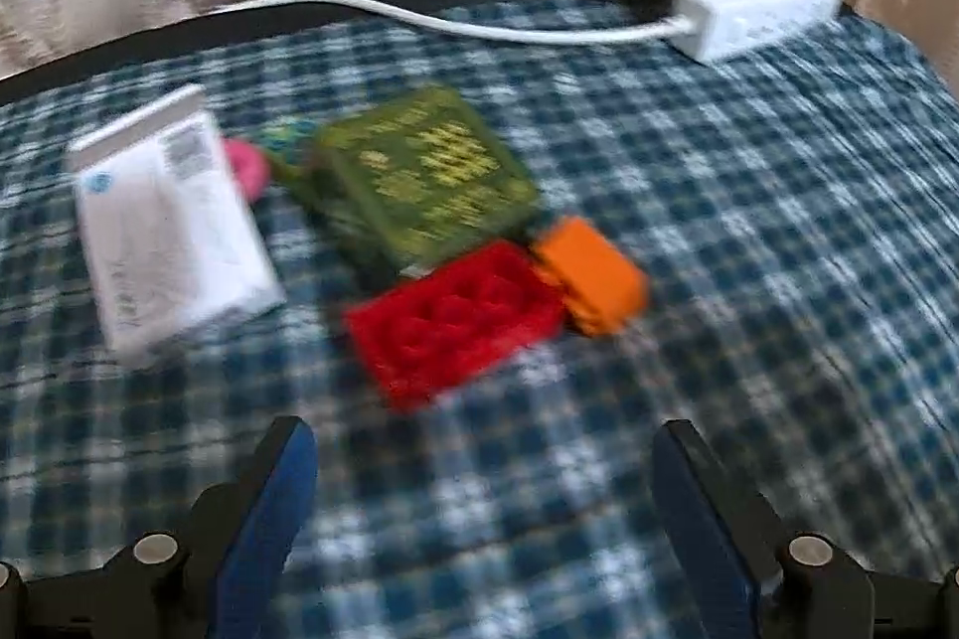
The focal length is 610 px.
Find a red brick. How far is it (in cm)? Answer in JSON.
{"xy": [453, 323], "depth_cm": 19.9}
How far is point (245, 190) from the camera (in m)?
0.24
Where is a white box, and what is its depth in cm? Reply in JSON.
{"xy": [170, 224], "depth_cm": 20.0}
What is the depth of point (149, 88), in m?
0.31
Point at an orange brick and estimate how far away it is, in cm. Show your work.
Position in the image: (592, 273)
Edges: (564, 301), (617, 248)
Span in pixels = sqrt((617 - 564)^2 + (301 - 248)^2) = 75 px
Physical span: about 2.5 cm
Depth = focal length * physical span / span in pixels = 610 * 2.5 / 75 = 20.3 cm
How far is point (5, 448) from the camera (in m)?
0.17
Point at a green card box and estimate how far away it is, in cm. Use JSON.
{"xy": [428, 174], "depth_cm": 21.4}
